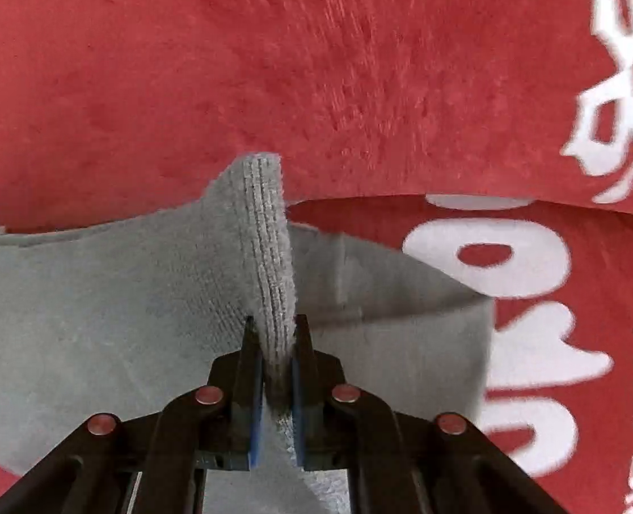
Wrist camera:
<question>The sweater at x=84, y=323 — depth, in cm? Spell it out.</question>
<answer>Seventeen centimetres.</answer>
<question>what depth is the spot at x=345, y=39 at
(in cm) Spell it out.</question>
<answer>Twelve centimetres.</answer>
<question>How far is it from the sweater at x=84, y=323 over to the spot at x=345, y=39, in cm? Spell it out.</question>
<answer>Twenty centimetres.</answer>
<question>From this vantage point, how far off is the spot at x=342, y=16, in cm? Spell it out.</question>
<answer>Eleven centimetres.</answer>
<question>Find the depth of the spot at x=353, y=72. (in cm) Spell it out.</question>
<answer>Thirteen centimetres.</answer>
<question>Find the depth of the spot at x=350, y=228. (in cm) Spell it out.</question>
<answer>Twenty-four centimetres.</answer>
